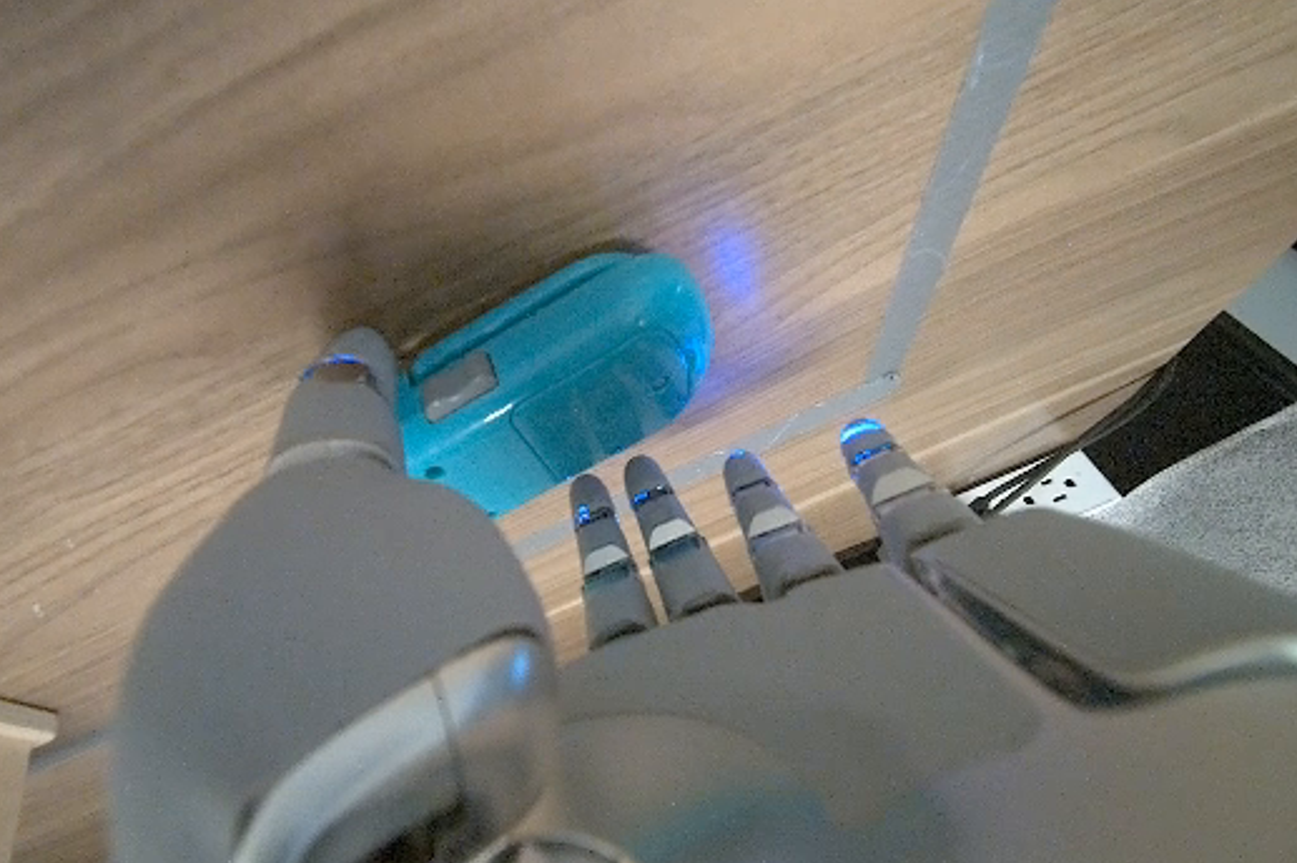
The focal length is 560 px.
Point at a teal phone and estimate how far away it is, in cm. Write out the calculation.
Location: (553, 392)
Edges: (510, 300), (602, 461)
Size in pixels = √((602 - 510)² + (461 - 300)²) = 185 px
Real size ≈ 4.7 cm
Distance from the camera = focal length × real size / size in pixels = 560 × 4.7 / 185 = 14.2 cm
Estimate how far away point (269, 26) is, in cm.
8.9
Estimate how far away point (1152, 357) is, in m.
0.325
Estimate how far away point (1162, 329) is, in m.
0.296
